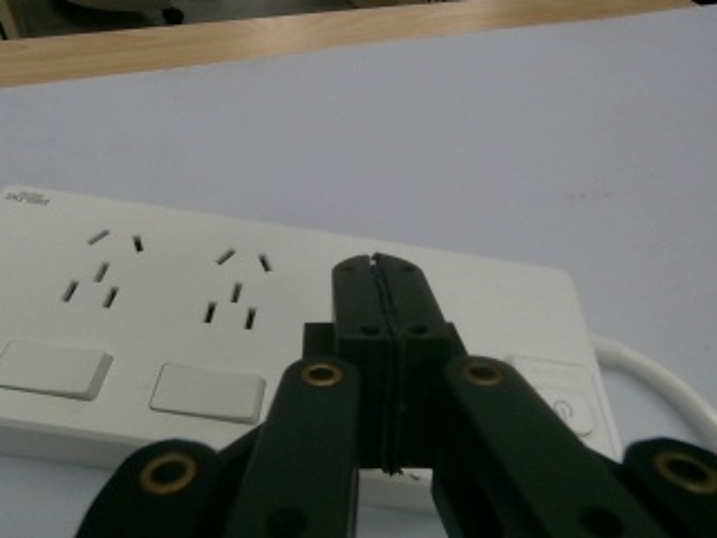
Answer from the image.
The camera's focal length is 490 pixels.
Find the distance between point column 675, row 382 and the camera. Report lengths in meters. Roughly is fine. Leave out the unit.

0.18

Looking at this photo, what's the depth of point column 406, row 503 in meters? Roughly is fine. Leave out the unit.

0.13

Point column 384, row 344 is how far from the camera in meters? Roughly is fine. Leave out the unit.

0.08

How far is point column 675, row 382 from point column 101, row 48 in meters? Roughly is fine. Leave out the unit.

0.37

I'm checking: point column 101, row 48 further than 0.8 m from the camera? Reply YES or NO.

NO

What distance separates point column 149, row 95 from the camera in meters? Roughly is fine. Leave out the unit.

0.26

